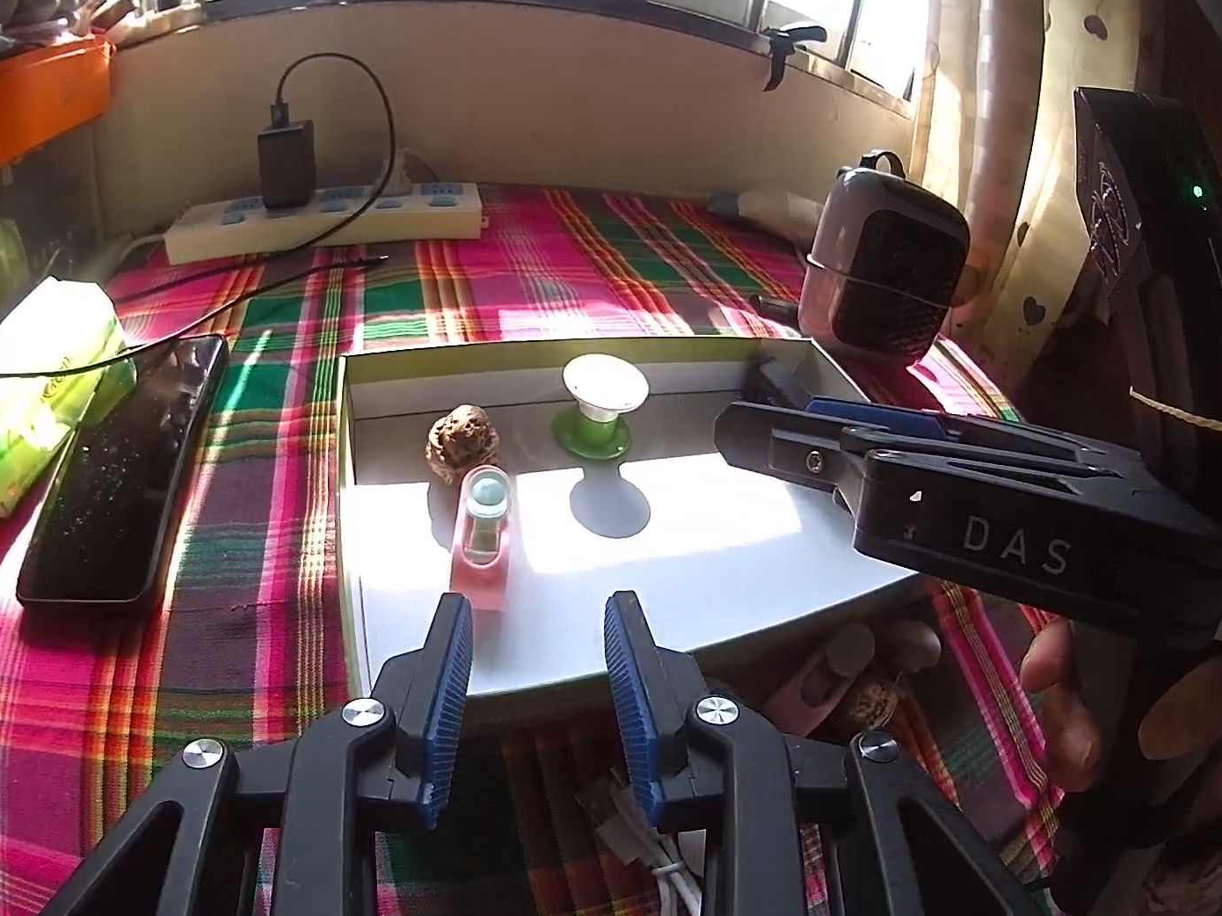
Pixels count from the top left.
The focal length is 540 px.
What's the z-distance of the black phone near (x=125, y=471) from the camera? Reply in plain English.
Answer:
Approximately 181 mm.
In the real world, how wide is the brown wrinkled nut near (x=454, y=435)? Reply in plain English.
Answer:
Around 26 mm, I'd say.
closest to cam between the pink clip near (x=482, y=535) and the white power strip near (x=327, y=221)? Reply in plain English.
Answer:
Pretty sure it's the pink clip.
